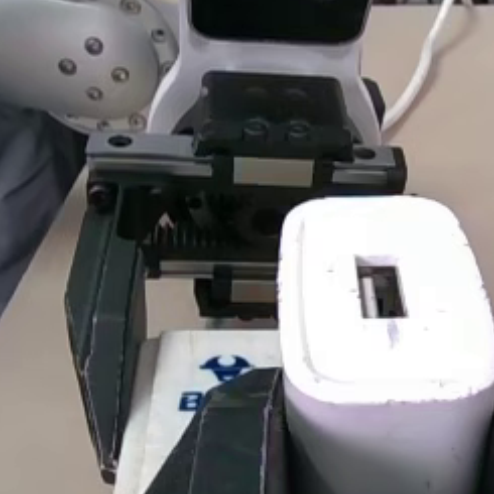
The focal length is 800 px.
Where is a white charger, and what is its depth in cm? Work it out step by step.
Location: (392, 357)
Edge pixels: (287, 425), (490, 413)
Size in the image = sqrt((490 - 287)^2 + (425 - 413)^2) = 203 px
Physical size: about 2.1 cm
Distance from the camera = focal length * physical size / size in the image = 800 * 2.1 / 203 = 8.3 cm
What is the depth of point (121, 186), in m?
0.181
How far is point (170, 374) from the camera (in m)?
0.157
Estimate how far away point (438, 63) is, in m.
0.472
